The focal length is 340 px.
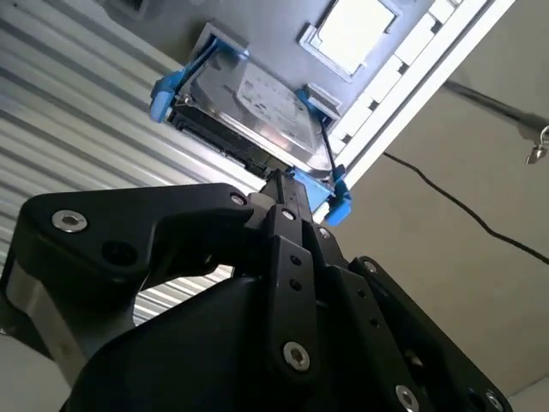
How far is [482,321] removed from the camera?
1.729 meters

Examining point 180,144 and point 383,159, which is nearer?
point 180,144

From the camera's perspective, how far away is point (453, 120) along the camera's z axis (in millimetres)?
1144

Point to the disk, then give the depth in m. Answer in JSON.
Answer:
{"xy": [253, 106], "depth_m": 0.204}

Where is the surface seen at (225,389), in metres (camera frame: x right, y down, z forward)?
(-0.009, 0.034, 0.061)

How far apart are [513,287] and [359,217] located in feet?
2.910

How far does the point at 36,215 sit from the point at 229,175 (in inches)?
11.50

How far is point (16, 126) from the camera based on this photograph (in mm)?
328

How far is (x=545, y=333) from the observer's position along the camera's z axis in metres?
1.779

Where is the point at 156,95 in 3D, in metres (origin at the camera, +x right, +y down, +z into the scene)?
(-0.053, -0.050, 0.156)

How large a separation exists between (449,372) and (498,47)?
125.1 centimetres

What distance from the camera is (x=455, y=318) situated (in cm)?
171.0

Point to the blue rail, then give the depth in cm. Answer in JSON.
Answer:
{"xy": [161, 93], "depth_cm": 15.4}

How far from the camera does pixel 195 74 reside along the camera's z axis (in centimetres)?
18.7

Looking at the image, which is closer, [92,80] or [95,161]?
[92,80]

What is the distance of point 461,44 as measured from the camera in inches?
11.34

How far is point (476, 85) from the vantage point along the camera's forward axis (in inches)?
42.61

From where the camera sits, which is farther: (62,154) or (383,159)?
(383,159)

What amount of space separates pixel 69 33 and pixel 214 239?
282mm
